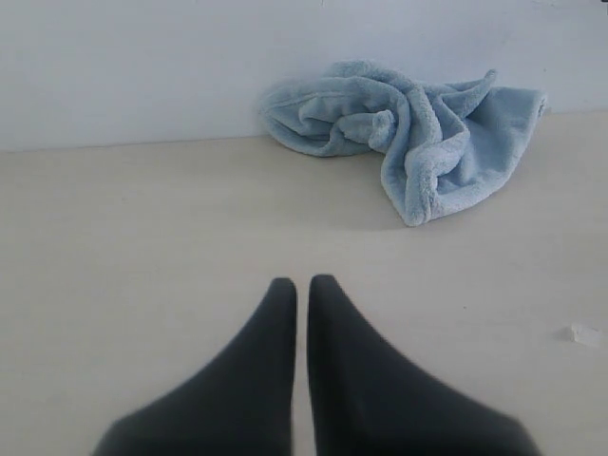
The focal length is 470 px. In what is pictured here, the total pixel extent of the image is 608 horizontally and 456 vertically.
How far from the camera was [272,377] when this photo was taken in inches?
2.77

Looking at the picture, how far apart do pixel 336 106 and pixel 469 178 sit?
0.17 m

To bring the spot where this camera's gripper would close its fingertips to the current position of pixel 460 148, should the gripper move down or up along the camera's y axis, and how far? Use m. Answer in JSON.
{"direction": "up", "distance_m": 0.089}

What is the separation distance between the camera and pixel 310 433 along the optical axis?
11.44 inches

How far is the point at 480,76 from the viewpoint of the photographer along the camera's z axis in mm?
648

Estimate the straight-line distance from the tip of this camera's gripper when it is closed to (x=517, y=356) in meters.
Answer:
0.26

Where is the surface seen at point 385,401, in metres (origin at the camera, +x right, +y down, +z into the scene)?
(0.011, 0.026, 0.062)

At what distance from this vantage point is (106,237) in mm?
482

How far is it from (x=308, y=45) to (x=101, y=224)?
337mm

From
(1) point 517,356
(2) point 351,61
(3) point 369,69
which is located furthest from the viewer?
(2) point 351,61

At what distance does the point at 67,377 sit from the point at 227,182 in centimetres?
28.4

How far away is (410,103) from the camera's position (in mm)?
487

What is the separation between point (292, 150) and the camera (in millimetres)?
629

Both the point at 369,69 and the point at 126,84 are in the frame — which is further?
the point at 126,84

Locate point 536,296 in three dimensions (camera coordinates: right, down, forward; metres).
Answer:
(0.185, 0.071, 0.373)

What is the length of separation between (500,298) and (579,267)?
3.30 inches

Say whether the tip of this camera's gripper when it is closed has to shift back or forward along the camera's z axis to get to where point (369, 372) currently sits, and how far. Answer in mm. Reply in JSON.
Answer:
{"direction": "back", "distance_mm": 48}

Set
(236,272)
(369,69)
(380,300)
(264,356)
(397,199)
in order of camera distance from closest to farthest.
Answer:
(264,356) < (380,300) < (236,272) < (397,199) < (369,69)

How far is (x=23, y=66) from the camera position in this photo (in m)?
0.61

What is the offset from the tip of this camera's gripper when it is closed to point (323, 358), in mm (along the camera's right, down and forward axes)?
(2, -3, -31)

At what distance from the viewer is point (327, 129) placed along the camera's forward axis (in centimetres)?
59.0

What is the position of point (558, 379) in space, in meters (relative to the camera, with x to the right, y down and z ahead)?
(0.167, 0.113, 0.309)

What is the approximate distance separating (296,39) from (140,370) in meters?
0.44

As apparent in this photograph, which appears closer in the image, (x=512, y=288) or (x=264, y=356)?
(x=264, y=356)

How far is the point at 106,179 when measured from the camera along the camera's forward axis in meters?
0.59

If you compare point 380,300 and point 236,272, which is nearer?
point 380,300

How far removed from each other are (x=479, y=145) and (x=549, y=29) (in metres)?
0.24
